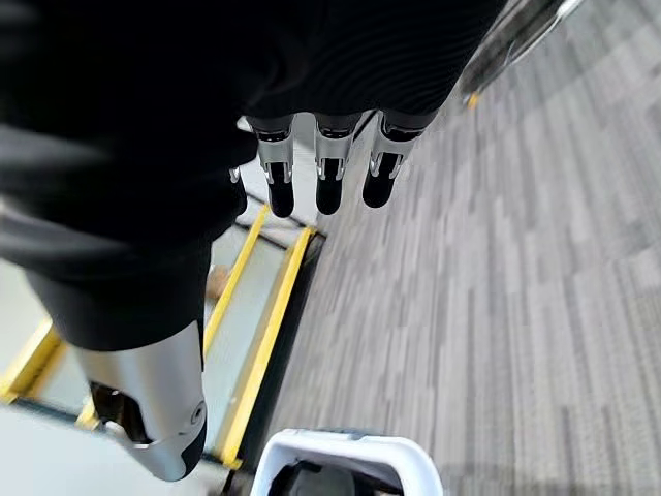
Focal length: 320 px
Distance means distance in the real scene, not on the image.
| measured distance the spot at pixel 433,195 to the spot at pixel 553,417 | 32 inches. |
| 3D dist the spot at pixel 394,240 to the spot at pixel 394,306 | 12 inches. |
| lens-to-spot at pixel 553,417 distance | 22 inches. |
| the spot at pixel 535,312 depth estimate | 26 inches. |
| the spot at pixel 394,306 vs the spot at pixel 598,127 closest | The spot at pixel 598,127. |
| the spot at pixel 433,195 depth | 46 inches. |
